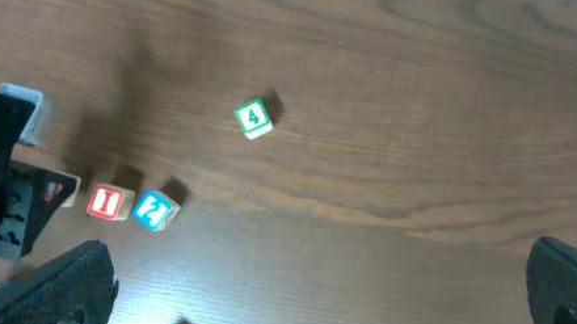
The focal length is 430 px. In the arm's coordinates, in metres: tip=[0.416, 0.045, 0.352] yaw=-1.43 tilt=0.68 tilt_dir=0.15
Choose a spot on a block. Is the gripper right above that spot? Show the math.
Block: at (155, 210)
Where the gripper would land: (318, 236)
Error right in the image: about -0.161 m
Error up in the image: about 0.025 m
Image right, in the arm's axes = (cos(yaw), sin(yaw)) = (cos(-1.43), sin(-1.43)) = (0.140, -0.990)
Image up, in the arm's axes = (-sin(yaw), cos(yaw)) = (0.990, 0.140)
Move = error right * image right + error up * image up = -0.161 * (0.140, -0.990) + 0.025 * (0.990, 0.140) = (0.002, 0.163) m
New position = tip + move = (0.416, 0.045) + (0.002, 0.163) = (0.418, 0.208) m
Distance to move = sqrt(0.002^2 + 0.163^2) = 0.163 m
Lined up (within 0.02 m)? 0.163 >= 0.02, so no
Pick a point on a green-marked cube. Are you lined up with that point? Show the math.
Green-marked cube: at (255, 120)
Where the gripper would land: (318, 236)
Error right in the image: about -0.065 m
Error up in the image: about 0.116 m
Image right, in the arm's axes = (cos(yaw), sin(yaw)) = (cos(-1.43), sin(-1.43)) = (0.140, -0.990)
Image up, in the arm's axes = (-sin(yaw), cos(yaw)) = (0.990, 0.140)
Move = error right * image right + error up * image up = -0.065 * (0.140, -0.990) + 0.116 * (0.990, 0.140) = (0.106, 0.081) m
New position = tip + move = (0.416, 0.045) + (0.106, 0.081) = (0.522, 0.126) m
Distance to move = sqrt(0.106^2 + 0.081^2) = 0.133 m
Lined up (within 0.02 m)? 0.133 >= 0.02, so no
